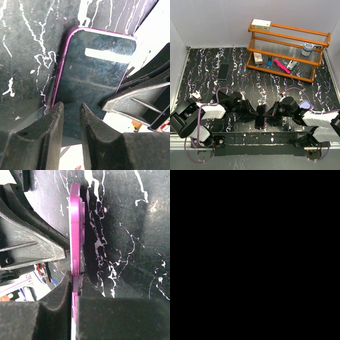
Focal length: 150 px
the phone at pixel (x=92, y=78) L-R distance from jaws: 2 centimetres right
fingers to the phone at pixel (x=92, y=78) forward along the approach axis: 2 centimetres
